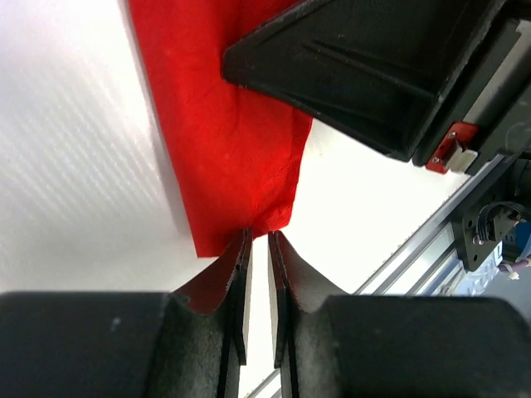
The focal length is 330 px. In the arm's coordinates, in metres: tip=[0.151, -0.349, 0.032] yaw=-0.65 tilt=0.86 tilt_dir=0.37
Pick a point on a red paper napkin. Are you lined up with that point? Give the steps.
Red paper napkin: at (235, 140)
Where the gripper would land if it went straight down: (238, 230)
Gap right in the picture: about -0.007 m
Gap up in the picture: about 0.045 m
Picture right, in the arm's axes = (cos(yaw), sin(yaw)) = (cos(-0.65), sin(-0.65)) = (0.796, -0.605)
Picture up, in the arm's axes = (-sin(yaw), cos(yaw)) = (0.605, 0.796)
Move = gap right * picture right + gap up * picture up = -0.007 * (0.796, -0.605) + 0.045 * (0.605, 0.796) = (0.022, 0.040) m
Goal = tip + move = (0.151, -0.349) + (0.022, 0.040) = (0.173, -0.309) m
Length of the move = sqrt(0.022^2 + 0.040^2) = 0.046 m
Lined up (within 0.02 m)? 0.046 >= 0.02, so no
